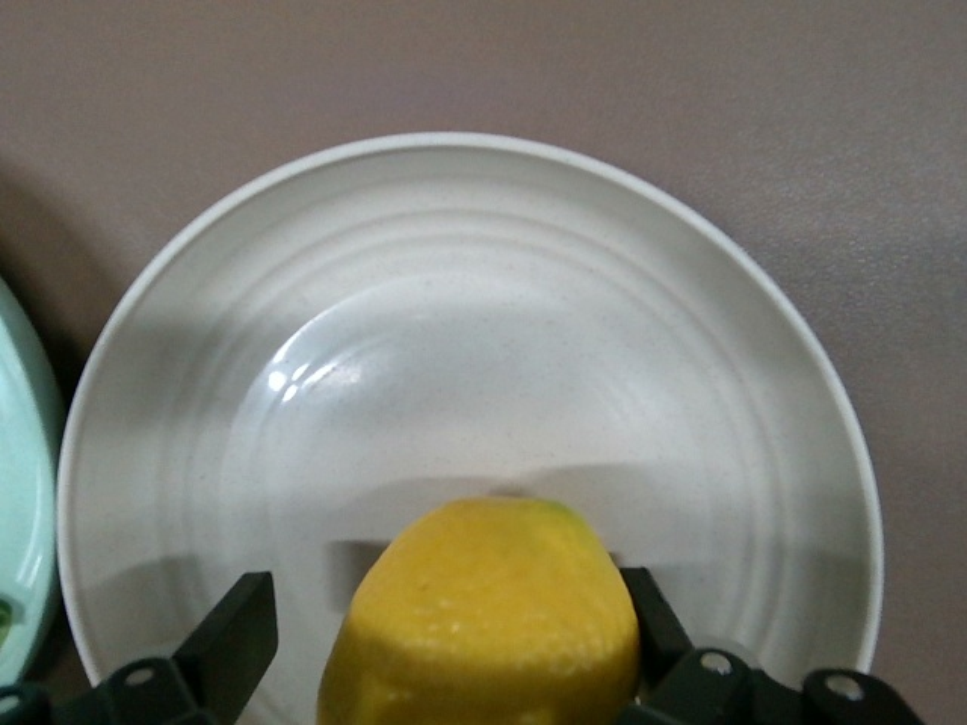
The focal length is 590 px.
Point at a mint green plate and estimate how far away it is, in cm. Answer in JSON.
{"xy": [32, 408], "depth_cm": 14.4}
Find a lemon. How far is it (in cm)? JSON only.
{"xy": [491, 615], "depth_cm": 10.7}
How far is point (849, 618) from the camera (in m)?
0.13
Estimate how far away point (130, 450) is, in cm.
14.7
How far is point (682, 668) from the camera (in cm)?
10.3
